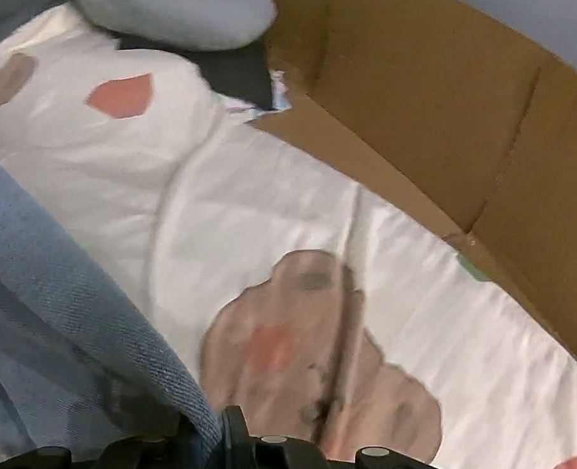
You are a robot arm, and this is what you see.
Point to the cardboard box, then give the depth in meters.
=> (x=504, y=131), 0.420 m
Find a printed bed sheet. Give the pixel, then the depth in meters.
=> (x=282, y=207), 0.430 m
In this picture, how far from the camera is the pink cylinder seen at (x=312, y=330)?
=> No pink cylinder in view, so I can't say.
